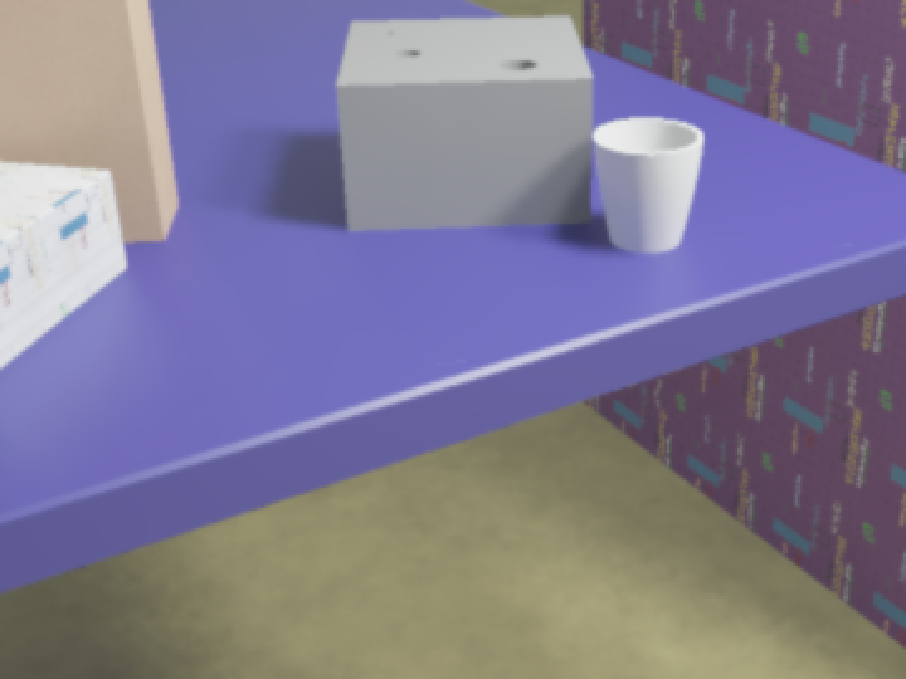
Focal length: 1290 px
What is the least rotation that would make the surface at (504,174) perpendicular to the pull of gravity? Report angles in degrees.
90
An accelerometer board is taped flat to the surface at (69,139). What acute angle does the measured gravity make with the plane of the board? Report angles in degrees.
0
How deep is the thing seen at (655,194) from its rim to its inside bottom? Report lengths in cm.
4.7
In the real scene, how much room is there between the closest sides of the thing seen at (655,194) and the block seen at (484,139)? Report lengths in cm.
0.8
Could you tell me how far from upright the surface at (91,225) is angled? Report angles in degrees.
0
